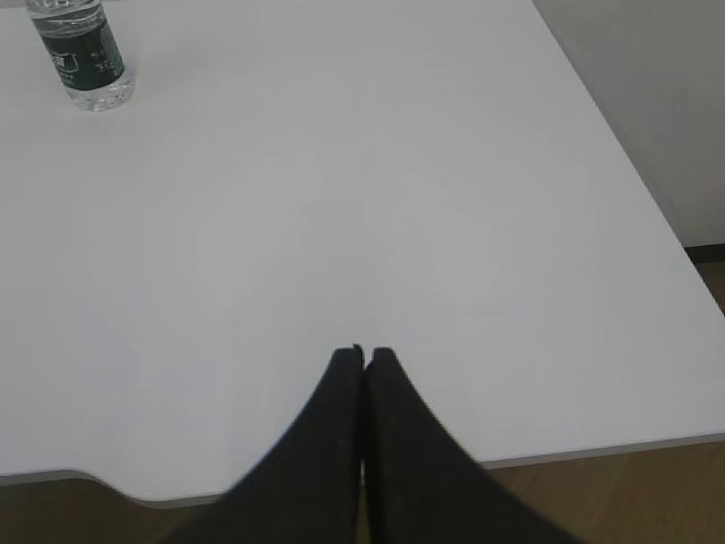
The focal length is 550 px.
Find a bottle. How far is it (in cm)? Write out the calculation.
Location: (80, 54)
Endpoints: (52, 61), (112, 36)
Apparent size = sqrt((112 - 52)**2 + (61 - 36)**2) = 65 px
True size ~ 5.7 cm
Depth = focal length * true size / apparent size = 550 * 5.7 / 65 = 48.2 cm
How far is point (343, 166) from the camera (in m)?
0.497
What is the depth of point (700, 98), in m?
0.866
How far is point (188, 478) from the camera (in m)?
0.328
